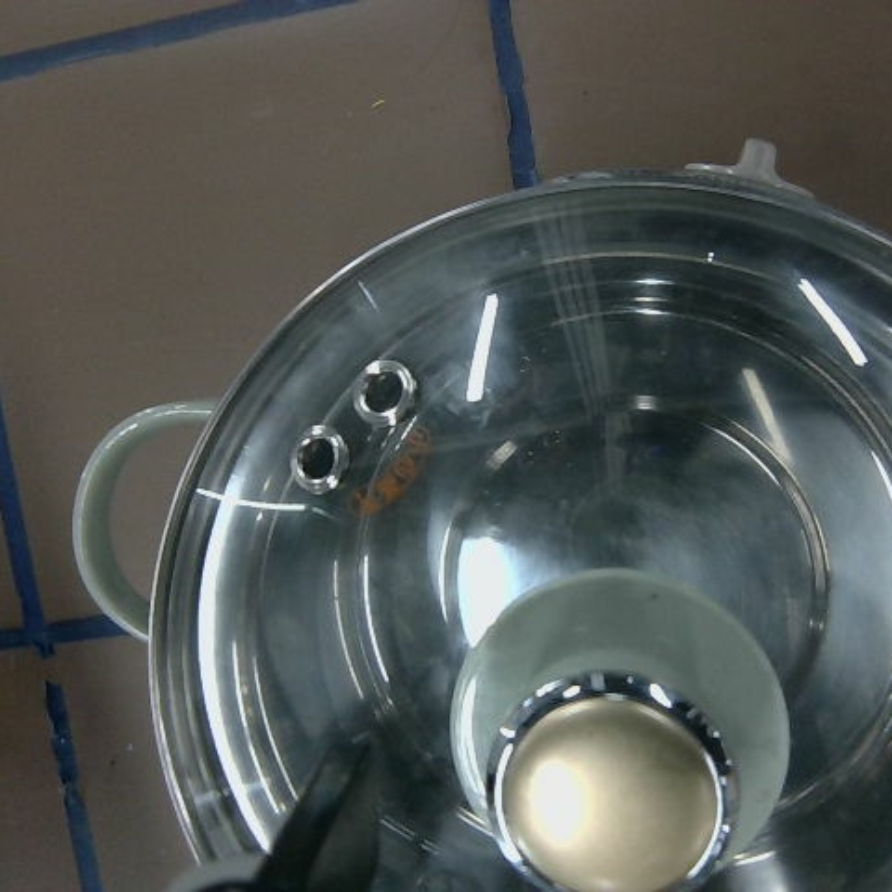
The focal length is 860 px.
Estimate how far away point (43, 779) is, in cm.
37.7
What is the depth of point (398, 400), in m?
0.23
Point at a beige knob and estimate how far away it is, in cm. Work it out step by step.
Pixel: (610, 803)
Edges: (500, 794), (720, 794)
Size in the image = 720 - 500 = 220 px
Real size: about 3.8 cm
Distance from the camera = focal length * real size / size in the image = 860 * 3.8 / 220 = 14.9 cm
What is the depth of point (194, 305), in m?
0.35
